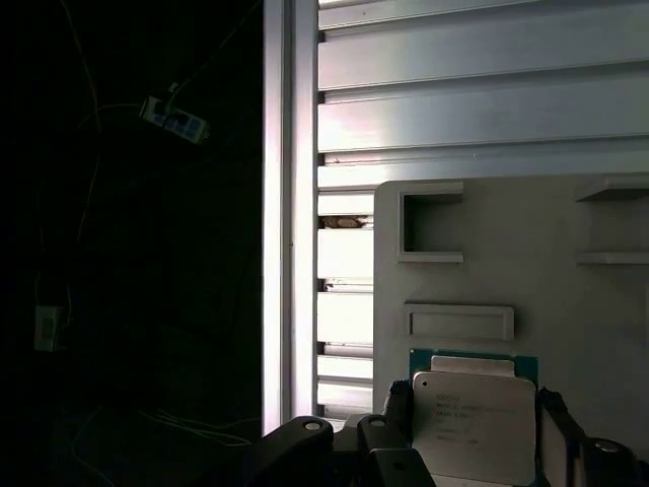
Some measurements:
depth at the point at (191, 271) - 1100 mm.
farther item, the cpu at (474, 427) vs the point at (123, 433) - The point at (123, 433).
distance camera to the point at (510, 451) - 130 mm.
